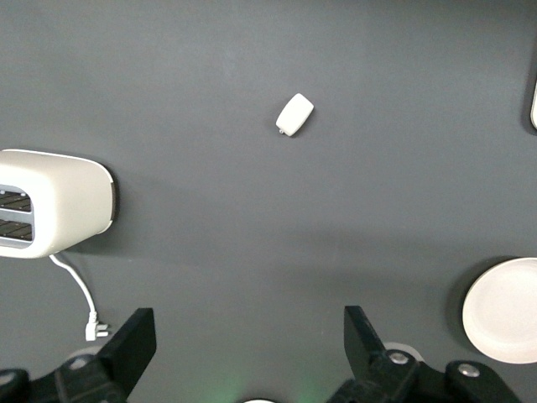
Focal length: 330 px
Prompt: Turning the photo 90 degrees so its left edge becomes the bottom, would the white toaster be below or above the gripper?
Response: below

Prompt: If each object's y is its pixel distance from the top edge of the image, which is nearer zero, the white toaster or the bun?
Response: the bun

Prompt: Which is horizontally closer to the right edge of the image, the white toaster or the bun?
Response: the bun

